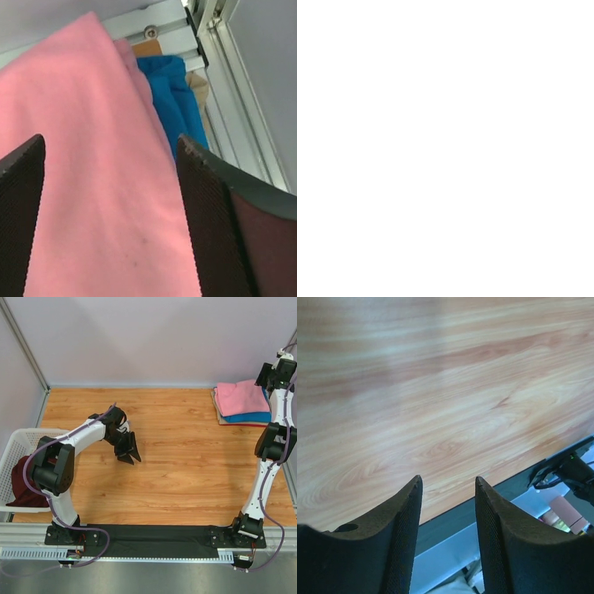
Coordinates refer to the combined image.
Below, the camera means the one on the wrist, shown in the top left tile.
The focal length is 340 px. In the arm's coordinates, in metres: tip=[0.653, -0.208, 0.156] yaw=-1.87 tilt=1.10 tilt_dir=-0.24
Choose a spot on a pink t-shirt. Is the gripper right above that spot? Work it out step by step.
Pink t-shirt: at (91, 207)
Spot straight below the gripper: (124, 156)
Offset right in the picture ≈ -0.020 m
Offset up in the picture ≈ -0.030 m
Picture right, in the arm's axes = (cos(yaw), sin(yaw)) = (cos(-1.87), sin(-1.87)) = (-0.295, -0.956)
Picture up, in the arm's axes = (-sin(yaw), cos(yaw)) = (0.956, -0.295)
Move = offset right × picture right + offset up × picture up = -0.020 × (-0.295, -0.956) + (-0.030) × (0.956, -0.295) = (-0.023, 0.028) m
Goal = tip + move = (0.653, -0.208) + (-0.023, 0.028) = (0.630, -0.180) m
Length of the move = √((-0.023)² + 0.028²) = 0.036 m
Lined up (within 0.02 m)? 0.036 ≥ 0.02, so no
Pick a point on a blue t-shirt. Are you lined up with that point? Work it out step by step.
Blue t-shirt: at (175, 96)
Spot straight below the gripper: (124, 156)
Offset right in the picture ≈ 0.033 m
Offset up in the picture ≈ 0.038 m
Picture right, in the arm's axes = (cos(yaw), sin(yaw)) = (cos(-1.87), sin(-1.87)) = (-0.295, -0.956)
Picture up, in the arm's axes = (-sin(yaw), cos(yaw)) = (0.956, -0.295)
Move = offset right × picture right + offset up × picture up = 0.033 × (-0.295, -0.956) + 0.038 × (0.956, -0.295) = (0.027, -0.043) m
Goal = tip + move = (0.653, -0.208) + (0.027, -0.043) = (0.680, -0.251) m
Length of the move = √(0.027² + (-0.043)²) = 0.051 m
Lined up (within 0.02 m)? 0.051 ≥ 0.02, so no
